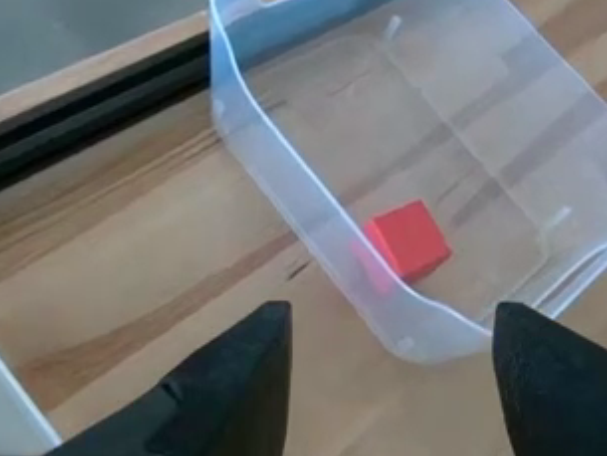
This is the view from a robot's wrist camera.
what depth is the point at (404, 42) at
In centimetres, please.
approximately 38.6 centimetres
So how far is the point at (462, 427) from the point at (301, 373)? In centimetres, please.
approximately 8.0 centimetres
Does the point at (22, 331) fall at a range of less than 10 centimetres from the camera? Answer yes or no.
no
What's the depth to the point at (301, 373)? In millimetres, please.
approximately 293 millimetres
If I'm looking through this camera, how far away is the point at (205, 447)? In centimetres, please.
approximately 6.2 centimetres
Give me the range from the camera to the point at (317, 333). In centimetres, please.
approximately 30.3 centimetres
